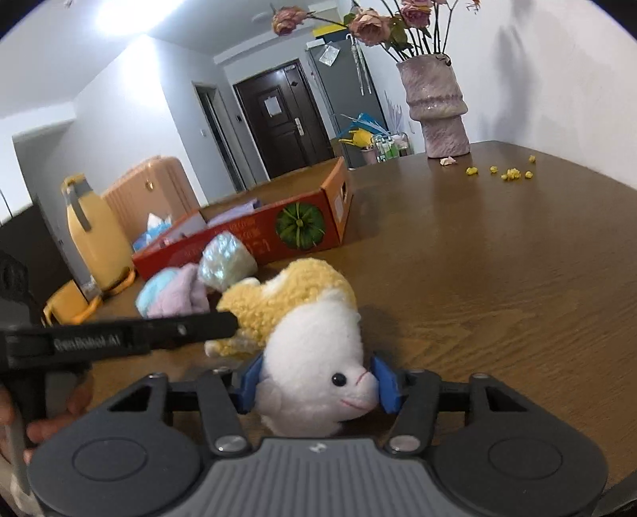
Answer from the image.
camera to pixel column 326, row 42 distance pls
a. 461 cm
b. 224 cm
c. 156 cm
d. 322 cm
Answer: b
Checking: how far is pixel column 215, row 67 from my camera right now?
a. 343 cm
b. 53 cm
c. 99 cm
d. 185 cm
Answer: a
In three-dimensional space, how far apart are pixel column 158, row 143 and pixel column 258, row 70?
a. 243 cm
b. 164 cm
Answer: a
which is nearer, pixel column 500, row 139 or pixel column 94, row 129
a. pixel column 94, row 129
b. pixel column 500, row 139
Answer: b
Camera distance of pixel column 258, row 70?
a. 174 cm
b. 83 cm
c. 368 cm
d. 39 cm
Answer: c
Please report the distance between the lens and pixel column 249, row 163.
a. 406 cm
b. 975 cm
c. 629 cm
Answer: a
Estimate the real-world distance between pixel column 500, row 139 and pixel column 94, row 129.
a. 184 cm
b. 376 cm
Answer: b
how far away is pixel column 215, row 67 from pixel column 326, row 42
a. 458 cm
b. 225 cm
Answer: b
